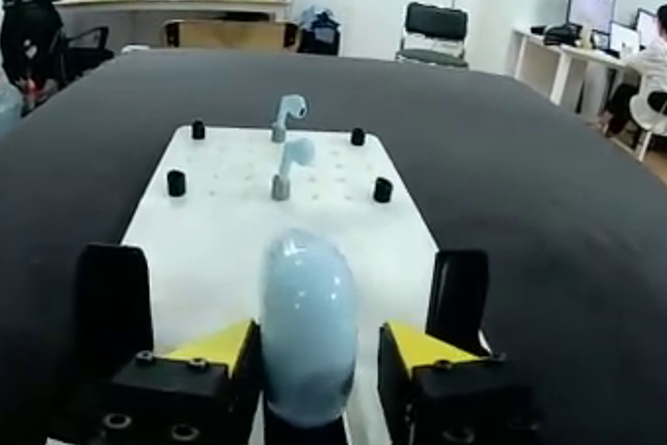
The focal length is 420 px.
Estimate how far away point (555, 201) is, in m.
0.279
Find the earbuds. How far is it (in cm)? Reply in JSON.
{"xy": [284, 113], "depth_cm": 29.4}
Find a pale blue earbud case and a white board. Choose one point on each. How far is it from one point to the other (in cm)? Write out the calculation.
Pale blue earbud case: pixel (309, 302), depth ≈ 9.4 cm
White board: pixel (231, 203), depth ≈ 23.0 cm
Difference across the image ≈ 4.9 cm
Depth difference = 23.0 − 9.4 = 13.6 cm
Distance = √(difference across the image² + depth difference²) = √(4.9² + 13.6²) = 14.5 cm
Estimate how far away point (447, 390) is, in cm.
7.1
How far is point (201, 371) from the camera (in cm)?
7.8
